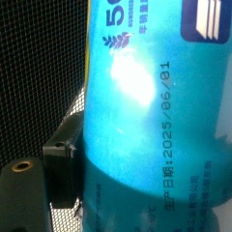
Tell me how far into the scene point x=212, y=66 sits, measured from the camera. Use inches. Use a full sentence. In camera coordinates, point x=212, y=66 has a depth of 2 inches.
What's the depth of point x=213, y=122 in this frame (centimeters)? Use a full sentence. Point x=213, y=122 has a depth from the camera of 5 centimeters.
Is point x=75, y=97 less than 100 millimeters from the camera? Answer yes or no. no
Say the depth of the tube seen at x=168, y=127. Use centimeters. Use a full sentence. Along the camera's viewing axis, the tube seen at x=168, y=127 is 5 centimeters out.
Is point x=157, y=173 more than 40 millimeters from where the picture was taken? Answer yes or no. yes
